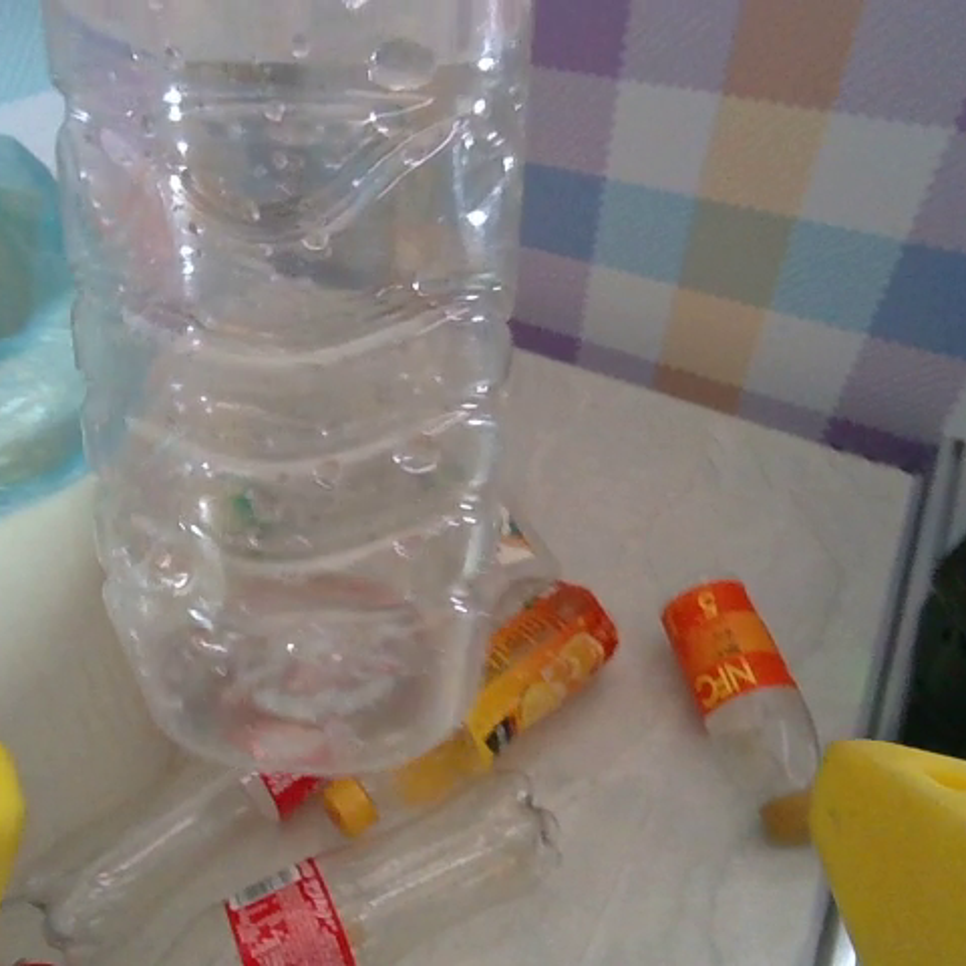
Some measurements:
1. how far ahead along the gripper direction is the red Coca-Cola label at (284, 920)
That'd be 0.163 m.
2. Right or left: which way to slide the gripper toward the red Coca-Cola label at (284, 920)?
My answer: left.
